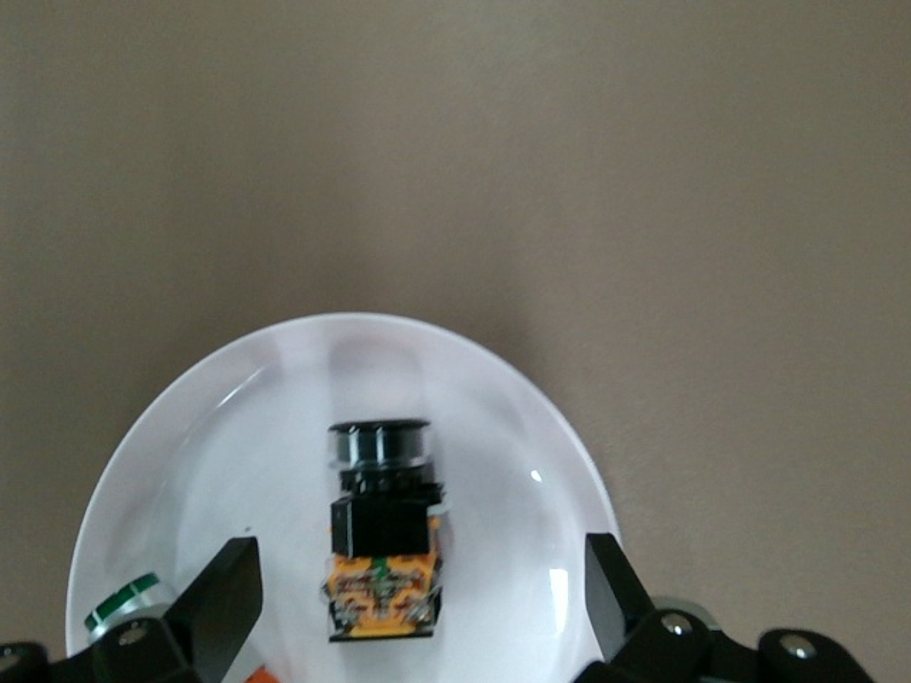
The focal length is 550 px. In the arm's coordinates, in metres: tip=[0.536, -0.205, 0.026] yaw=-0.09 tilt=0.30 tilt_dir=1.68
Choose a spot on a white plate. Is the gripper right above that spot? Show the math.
White plate: at (222, 461)
Where the gripper would land: (425, 539)
Gap right in the picture ~ -0.077 m
Gap up in the picture ~ 0.024 m
Picture right, in the arm's axes = (cos(yaw), sin(yaw)) = (cos(-0.09), sin(-0.09)) = (0.996, -0.090)
Picture up, in the arm's axes = (-sin(yaw), cos(yaw)) = (0.090, 0.996)
Move = gap right * picture right + gap up * picture up = -0.077 * (0.996, -0.090) + 0.024 * (0.090, 0.996) = (-0.075, 0.031) m
New position = tip + move = (0.536, -0.205) + (-0.075, 0.031) = (0.461, -0.174) m
Length of the move = sqrt((-0.075)**2 + 0.031**2) = 0.081 m
Lined up (within 0.02 m)? 0.081 >= 0.02, so no
